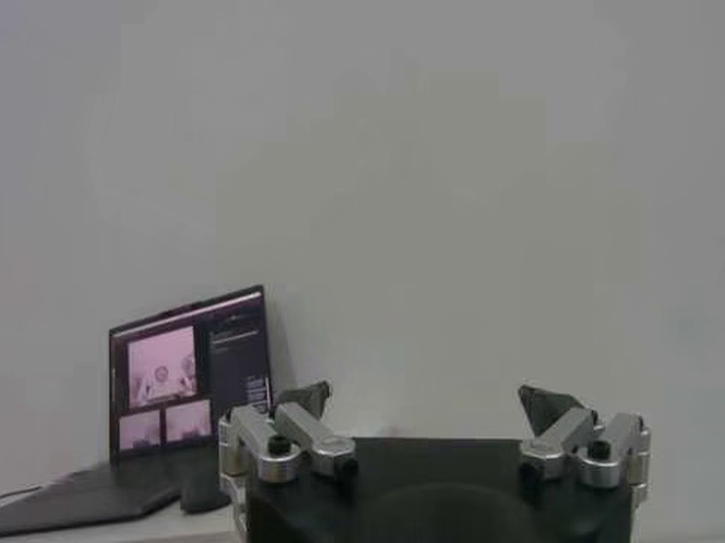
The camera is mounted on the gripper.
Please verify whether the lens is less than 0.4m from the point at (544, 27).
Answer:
nope
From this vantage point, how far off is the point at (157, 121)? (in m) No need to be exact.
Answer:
approximately 1.05m
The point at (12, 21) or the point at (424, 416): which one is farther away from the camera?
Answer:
the point at (12, 21)
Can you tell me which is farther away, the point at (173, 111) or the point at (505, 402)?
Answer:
the point at (173, 111)
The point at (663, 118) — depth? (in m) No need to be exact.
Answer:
approximately 0.63m
